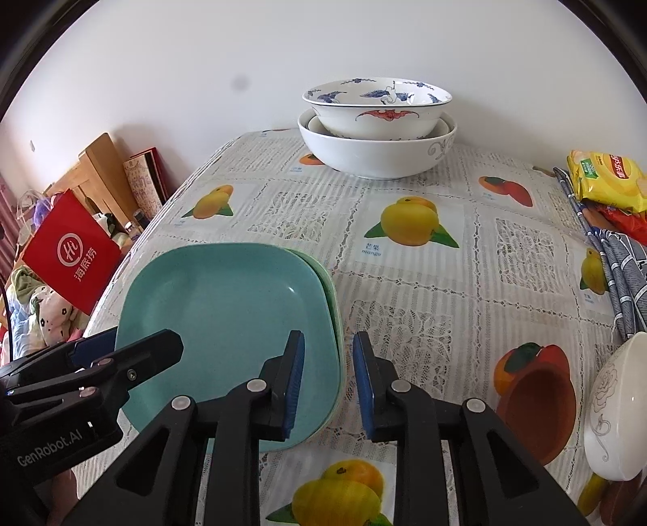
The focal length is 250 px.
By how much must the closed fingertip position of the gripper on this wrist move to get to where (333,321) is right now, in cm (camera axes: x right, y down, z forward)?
(0.2, -1.0, 1.5)

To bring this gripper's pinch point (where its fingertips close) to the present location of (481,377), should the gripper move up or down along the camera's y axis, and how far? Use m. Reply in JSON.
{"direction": "down", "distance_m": 0.034}

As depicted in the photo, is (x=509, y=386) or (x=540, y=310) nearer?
(x=509, y=386)

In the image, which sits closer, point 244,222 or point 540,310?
point 540,310

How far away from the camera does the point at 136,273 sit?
0.240 meters

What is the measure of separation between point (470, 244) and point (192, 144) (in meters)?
0.605

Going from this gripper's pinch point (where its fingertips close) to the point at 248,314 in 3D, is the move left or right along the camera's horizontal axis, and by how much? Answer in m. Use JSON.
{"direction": "left", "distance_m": 0.058}

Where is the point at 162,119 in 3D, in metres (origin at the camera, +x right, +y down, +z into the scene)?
(-0.410, -0.389, 0.423)

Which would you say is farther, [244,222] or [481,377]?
[244,222]

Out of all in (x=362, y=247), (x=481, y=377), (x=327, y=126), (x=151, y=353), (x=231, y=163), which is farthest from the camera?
(x=231, y=163)

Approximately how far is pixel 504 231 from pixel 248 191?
0.984ft

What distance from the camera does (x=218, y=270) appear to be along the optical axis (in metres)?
0.180

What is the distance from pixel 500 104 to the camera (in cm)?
25.4

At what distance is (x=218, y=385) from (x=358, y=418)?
0.095 meters

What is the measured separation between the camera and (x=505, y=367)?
0.140 m

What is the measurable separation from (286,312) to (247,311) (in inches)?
1.17

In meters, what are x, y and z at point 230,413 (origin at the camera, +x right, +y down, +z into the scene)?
(-0.029, 0.041, 0.062)

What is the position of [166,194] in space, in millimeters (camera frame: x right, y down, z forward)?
(-469, -237, 584)

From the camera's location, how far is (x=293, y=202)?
0.870 feet

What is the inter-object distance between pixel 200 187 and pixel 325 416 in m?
0.349

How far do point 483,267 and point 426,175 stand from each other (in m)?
0.144

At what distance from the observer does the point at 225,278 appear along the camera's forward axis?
0.180m

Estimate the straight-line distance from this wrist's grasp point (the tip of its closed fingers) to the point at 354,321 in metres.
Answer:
0.054

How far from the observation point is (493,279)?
182mm

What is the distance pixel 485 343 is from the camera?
0.505 ft

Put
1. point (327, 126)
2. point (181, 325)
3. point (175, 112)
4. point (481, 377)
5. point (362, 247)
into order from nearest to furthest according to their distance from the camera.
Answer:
point (481, 377) < point (181, 325) < point (362, 247) < point (327, 126) < point (175, 112)

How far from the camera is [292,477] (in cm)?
12.0
